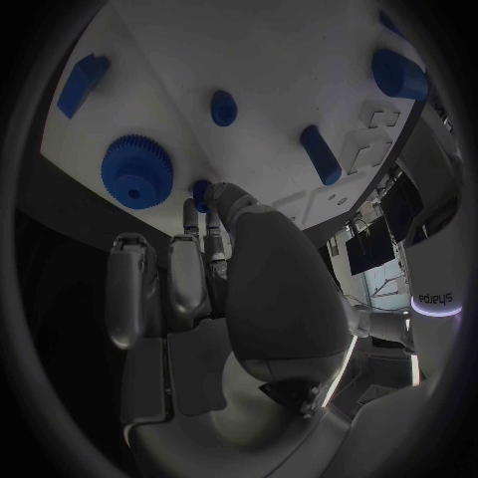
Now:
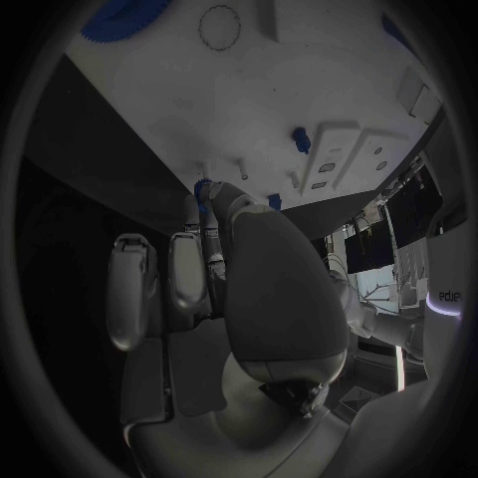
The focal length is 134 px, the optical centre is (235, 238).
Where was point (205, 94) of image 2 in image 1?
[197, 213]
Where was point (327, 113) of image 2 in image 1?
[276, 196]
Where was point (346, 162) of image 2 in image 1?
[306, 210]
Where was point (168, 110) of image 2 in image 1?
[178, 221]
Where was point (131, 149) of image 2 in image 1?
[157, 236]
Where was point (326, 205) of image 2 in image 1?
[305, 232]
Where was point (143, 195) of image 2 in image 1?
[164, 254]
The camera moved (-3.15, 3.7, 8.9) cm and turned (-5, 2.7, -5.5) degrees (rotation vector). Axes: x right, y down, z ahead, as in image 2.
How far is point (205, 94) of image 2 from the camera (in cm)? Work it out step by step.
Same point in image 1: (197, 213)
Lens distortion: too large to triangulate
Depth ≈ 7.2 cm
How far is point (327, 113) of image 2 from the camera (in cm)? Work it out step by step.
Same point in image 1: (276, 196)
Lens distortion: too large to triangulate
Depth ≈ 8.6 cm
